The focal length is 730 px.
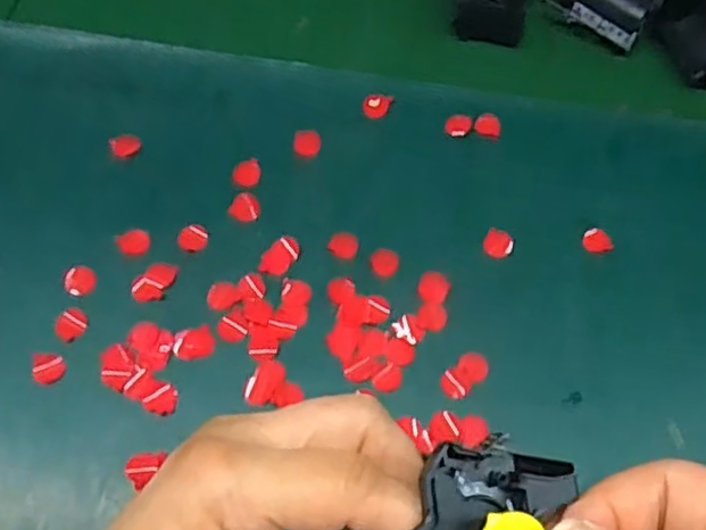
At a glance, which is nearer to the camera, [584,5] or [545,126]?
[545,126]

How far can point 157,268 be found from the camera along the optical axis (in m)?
0.414

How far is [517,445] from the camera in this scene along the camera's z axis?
369mm

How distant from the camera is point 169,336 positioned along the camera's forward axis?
394mm

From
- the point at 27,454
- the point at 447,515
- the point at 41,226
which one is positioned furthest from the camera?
the point at 41,226

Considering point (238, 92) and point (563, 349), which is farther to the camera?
point (238, 92)

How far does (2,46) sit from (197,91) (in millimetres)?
130

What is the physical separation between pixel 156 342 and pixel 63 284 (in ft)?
0.210

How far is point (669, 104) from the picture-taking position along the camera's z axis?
0.482m

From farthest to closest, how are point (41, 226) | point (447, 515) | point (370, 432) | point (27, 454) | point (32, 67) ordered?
point (32, 67), point (41, 226), point (27, 454), point (370, 432), point (447, 515)

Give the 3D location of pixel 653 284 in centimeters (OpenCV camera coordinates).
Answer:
(17.4, 1.2, 41.2)

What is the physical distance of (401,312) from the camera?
0.401 m

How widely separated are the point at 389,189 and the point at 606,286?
13.9 centimetres

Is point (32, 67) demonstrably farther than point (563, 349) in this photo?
Yes

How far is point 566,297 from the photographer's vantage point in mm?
408

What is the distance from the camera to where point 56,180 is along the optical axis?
439 mm

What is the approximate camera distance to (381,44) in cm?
50.1

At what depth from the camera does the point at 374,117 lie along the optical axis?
0.462 m

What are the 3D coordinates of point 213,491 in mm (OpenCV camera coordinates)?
(-38, 62, 202)

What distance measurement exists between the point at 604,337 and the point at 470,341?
7.6 centimetres

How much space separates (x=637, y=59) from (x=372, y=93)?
0.192 meters

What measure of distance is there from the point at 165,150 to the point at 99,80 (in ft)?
0.226

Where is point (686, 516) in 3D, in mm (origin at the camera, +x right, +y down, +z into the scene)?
(91, 69, 195)
